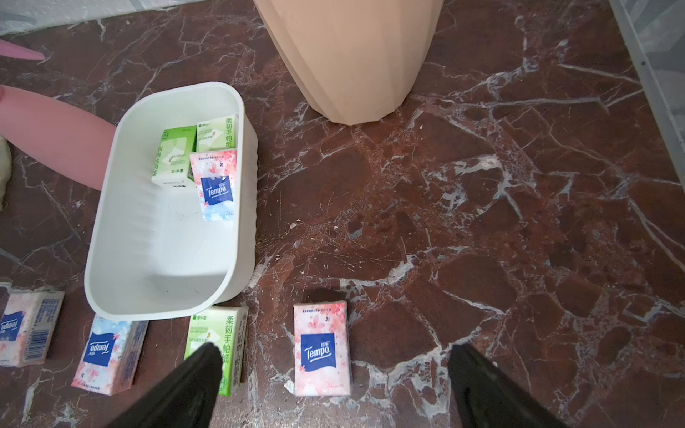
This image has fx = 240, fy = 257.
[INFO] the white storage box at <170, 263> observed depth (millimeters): 300
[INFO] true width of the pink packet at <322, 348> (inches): 2.0
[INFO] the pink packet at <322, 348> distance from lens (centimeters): 22.5
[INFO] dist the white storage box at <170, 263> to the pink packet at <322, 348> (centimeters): 21.7
